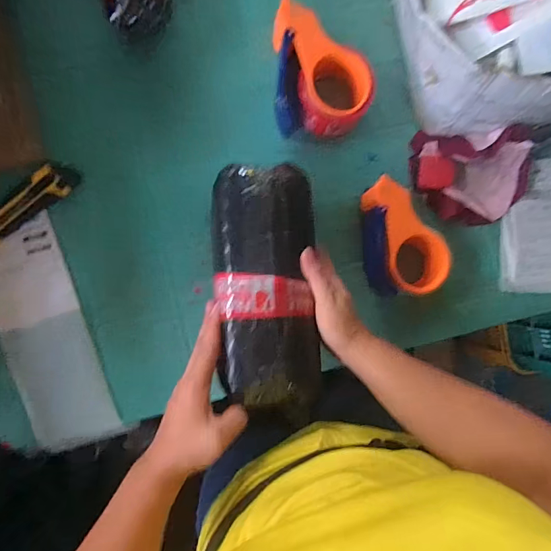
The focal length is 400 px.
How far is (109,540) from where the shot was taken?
0.324m

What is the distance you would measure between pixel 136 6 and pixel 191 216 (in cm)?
24.3

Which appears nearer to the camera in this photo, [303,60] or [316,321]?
[316,321]

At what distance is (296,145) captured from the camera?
1.838 feet

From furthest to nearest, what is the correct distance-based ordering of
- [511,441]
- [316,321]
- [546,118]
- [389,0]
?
[389,0]
[546,118]
[316,321]
[511,441]

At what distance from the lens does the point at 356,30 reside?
0.578m

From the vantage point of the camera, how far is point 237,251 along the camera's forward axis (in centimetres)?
41.1

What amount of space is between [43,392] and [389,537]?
47.2 cm

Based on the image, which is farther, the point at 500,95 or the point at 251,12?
the point at 251,12

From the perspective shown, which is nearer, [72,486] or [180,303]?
[180,303]

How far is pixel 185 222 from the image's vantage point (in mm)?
542

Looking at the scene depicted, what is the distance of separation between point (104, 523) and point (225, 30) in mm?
583

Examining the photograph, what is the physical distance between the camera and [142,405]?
52.4cm

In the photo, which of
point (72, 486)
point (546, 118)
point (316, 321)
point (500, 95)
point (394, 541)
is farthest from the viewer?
point (72, 486)

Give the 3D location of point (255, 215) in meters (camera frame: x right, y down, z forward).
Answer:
(-0.020, -0.060, 0.413)

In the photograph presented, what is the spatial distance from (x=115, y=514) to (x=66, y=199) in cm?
37.3

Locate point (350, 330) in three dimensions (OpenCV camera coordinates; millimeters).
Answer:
(76, 55, 399)

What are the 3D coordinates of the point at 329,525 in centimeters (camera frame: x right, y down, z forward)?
(3.1, 14.3, 22.2)

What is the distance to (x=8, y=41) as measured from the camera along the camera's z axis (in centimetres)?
47.2

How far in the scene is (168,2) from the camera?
50.8 cm

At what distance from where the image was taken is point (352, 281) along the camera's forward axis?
559 mm

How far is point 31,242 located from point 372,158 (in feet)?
1.509

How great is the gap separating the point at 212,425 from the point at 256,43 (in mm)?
490
